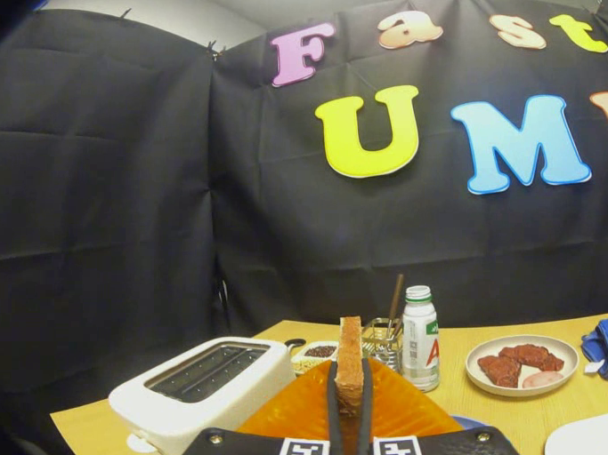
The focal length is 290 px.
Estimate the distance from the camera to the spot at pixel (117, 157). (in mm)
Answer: 690mm
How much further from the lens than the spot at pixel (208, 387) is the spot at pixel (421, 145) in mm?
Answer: 460mm
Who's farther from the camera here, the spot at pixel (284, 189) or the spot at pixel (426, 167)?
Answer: the spot at pixel (284, 189)
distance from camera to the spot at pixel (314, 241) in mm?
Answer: 813mm
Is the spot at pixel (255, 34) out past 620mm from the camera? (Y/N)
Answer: Y
